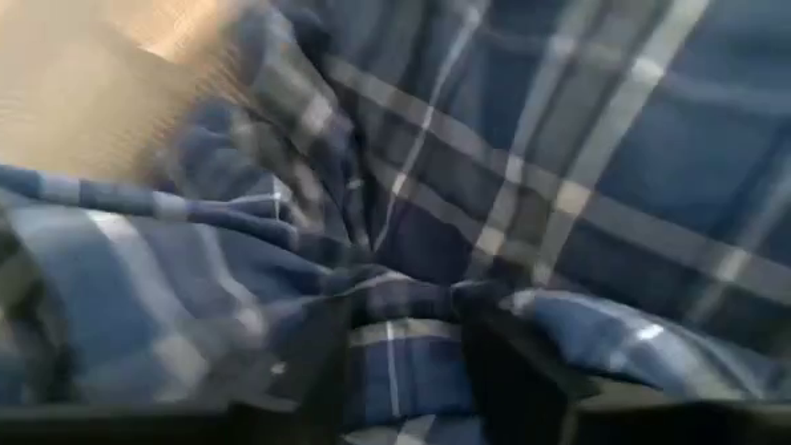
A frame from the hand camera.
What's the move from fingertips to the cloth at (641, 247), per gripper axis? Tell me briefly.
Go 2.1 inches to the right, 0.7 inches up and 0.1 inches back.
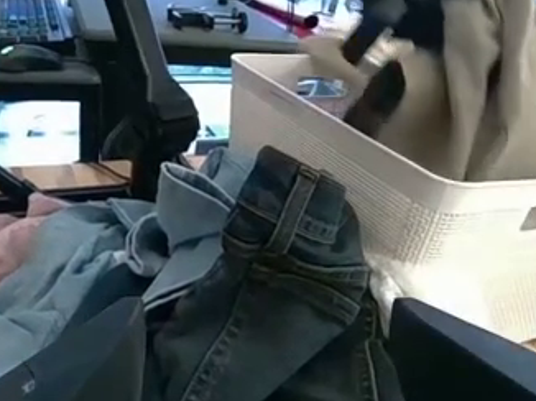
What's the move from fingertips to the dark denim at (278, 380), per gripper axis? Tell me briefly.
Go 0.8 inches to the right, 5.7 inches down and 6.8 inches forward.
